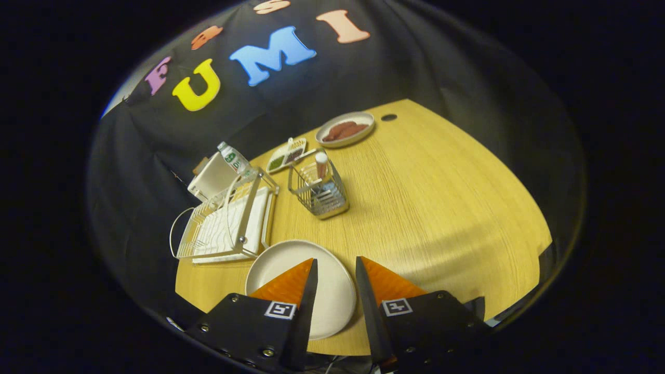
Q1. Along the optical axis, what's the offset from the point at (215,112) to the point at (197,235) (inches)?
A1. -4.6 inches.

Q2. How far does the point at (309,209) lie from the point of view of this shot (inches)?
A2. 11.6 inches.

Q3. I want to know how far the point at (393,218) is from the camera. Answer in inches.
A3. 10.0 inches.

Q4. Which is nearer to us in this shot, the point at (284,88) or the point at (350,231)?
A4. The point at (350,231).

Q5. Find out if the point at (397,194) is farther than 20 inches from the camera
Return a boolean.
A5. False

